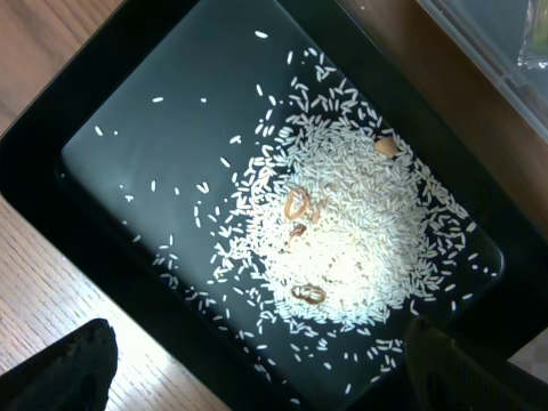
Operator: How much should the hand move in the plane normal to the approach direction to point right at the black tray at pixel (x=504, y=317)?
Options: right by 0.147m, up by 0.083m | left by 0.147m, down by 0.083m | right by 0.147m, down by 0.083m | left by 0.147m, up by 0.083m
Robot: right by 0.147m, down by 0.083m
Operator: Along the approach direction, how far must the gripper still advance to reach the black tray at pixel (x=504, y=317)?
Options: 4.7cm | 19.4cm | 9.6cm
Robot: 9.6cm
